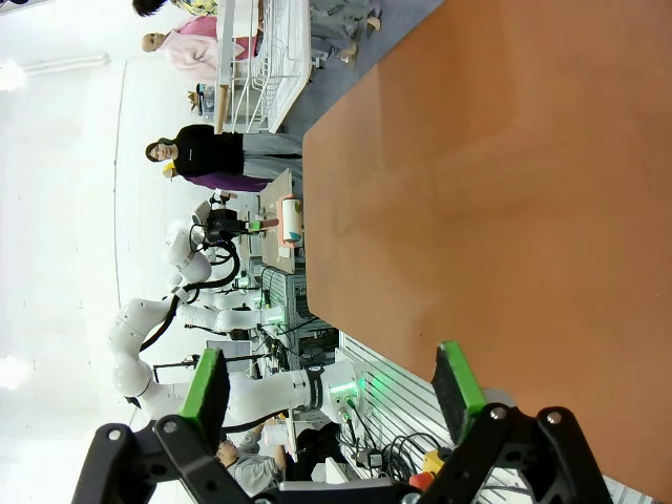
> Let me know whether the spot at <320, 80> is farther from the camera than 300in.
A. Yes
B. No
B
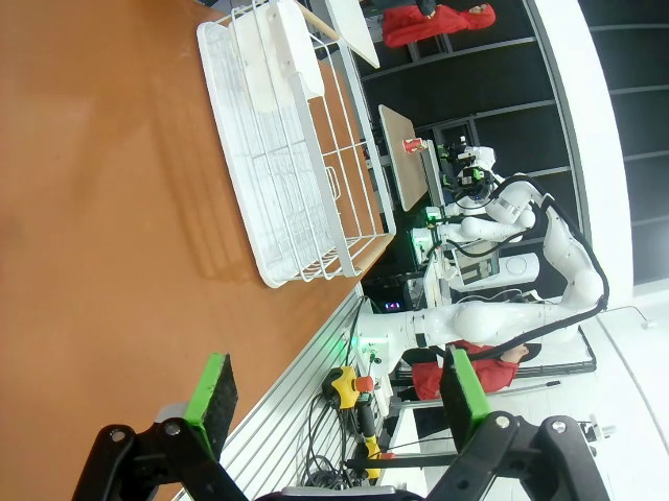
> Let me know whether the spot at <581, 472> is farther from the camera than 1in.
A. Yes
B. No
A
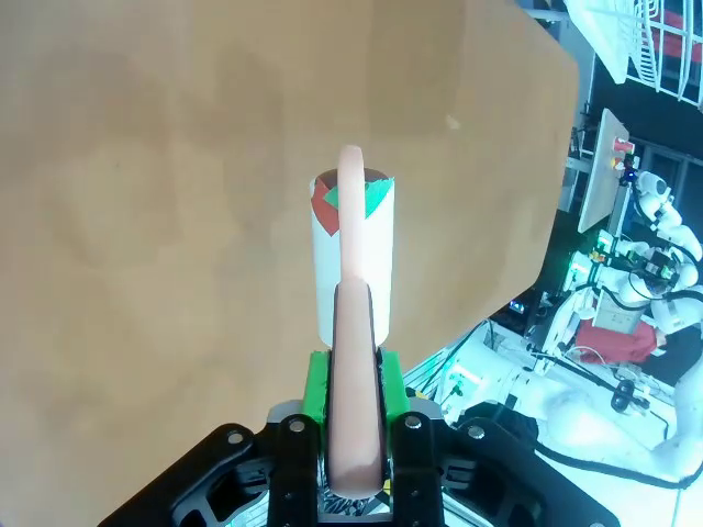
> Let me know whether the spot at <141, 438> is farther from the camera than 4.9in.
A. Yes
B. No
A
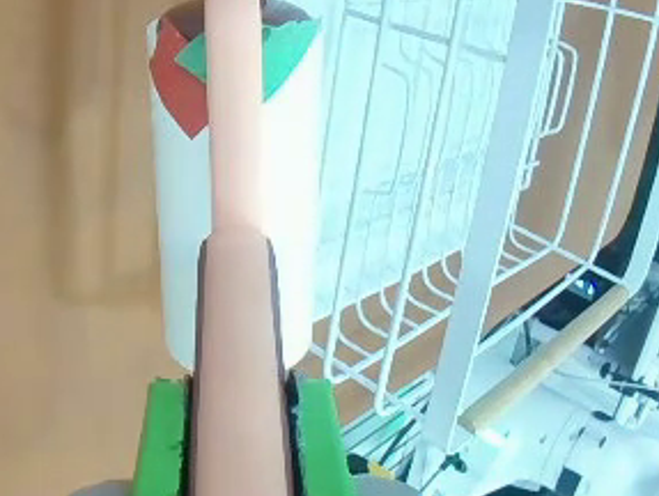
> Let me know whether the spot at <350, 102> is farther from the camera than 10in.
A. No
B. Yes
B
